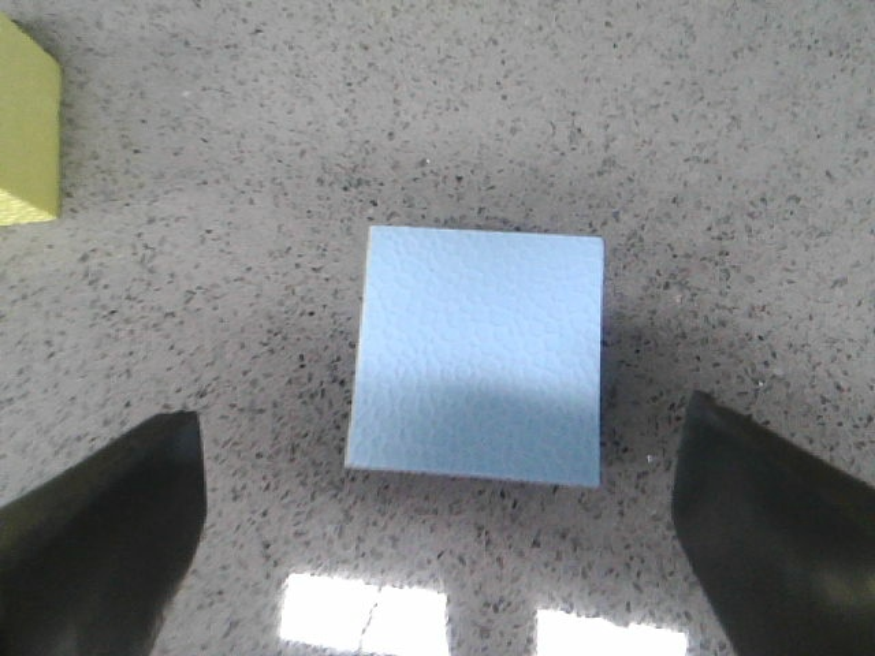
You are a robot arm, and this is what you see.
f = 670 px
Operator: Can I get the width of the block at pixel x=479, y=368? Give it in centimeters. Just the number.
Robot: 5.9
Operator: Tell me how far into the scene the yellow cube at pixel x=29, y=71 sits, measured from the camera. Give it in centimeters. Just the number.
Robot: 23.1
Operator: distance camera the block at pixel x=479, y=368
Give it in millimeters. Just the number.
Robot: 164
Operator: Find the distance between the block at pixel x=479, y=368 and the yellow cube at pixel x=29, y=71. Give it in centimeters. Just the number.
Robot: 18.9
